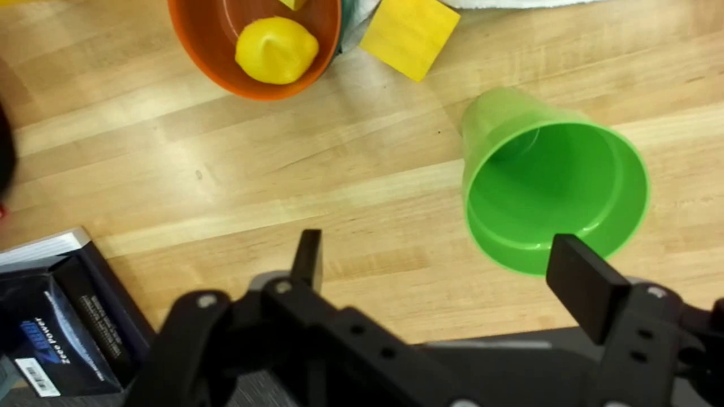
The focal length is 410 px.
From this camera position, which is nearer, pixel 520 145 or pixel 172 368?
pixel 172 368

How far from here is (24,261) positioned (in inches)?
18.48

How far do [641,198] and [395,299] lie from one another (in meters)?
0.271

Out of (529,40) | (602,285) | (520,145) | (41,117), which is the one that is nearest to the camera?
(602,285)

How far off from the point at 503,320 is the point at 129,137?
41.2cm

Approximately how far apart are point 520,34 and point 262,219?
28.0 centimetres

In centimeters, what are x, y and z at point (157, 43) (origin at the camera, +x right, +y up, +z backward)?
(-17.3, 13.5, -35.2)

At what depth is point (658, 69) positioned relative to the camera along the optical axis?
30.9cm

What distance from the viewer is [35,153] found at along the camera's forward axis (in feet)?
1.375

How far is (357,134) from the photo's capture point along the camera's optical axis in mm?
362

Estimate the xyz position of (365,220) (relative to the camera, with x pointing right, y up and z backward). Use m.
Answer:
(0.003, -0.017, -0.399)

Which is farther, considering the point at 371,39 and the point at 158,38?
the point at 158,38

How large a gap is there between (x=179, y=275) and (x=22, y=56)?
0.827 ft

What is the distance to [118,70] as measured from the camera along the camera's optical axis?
1.205 ft

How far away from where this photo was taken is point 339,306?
450 millimetres

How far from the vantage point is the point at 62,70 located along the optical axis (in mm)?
375

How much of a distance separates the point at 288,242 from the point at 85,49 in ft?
0.816

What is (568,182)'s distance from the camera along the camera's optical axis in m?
0.274

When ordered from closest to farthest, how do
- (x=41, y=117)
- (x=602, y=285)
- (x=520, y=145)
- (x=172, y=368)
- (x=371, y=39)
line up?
(x=172, y=368), (x=602, y=285), (x=371, y=39), (x=520, y=145), (x=41, y=117)

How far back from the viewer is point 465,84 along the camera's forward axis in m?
0.332

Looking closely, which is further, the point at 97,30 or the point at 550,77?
the point at 97,30

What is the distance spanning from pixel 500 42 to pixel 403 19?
9.0cm

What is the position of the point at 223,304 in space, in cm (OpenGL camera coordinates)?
(-3.5, -2.5, -10.3)
